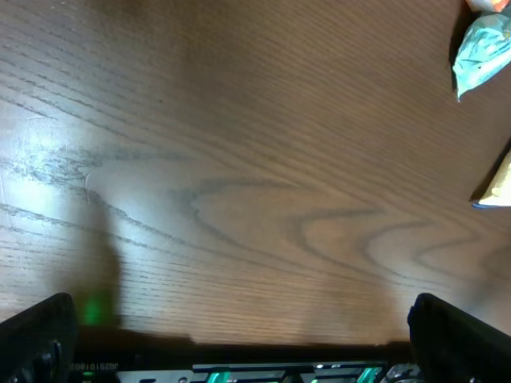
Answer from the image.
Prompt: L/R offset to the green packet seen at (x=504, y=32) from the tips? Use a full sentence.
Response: Laterally, the green packet seen at (x=504, y=32) lies away from the gripper tips by 20.9 cm to the right.

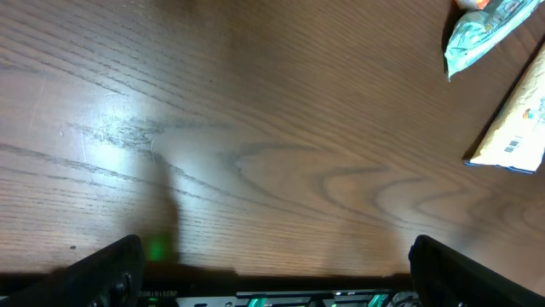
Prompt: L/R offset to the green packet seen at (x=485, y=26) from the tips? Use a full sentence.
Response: Laterally, the green packet seen at (x=485, y=26) lies away from the gripper tips by 20.9 cm to the right.

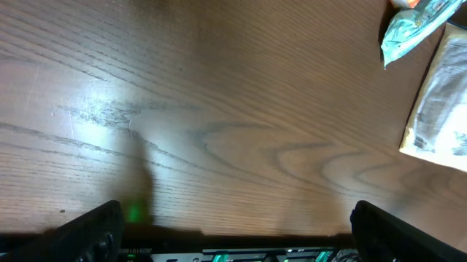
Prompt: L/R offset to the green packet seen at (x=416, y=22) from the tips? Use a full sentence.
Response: Laterally, the green packet seen at (x=416, y=22) lies away from the gripper tips by 20.9 cm to the right.

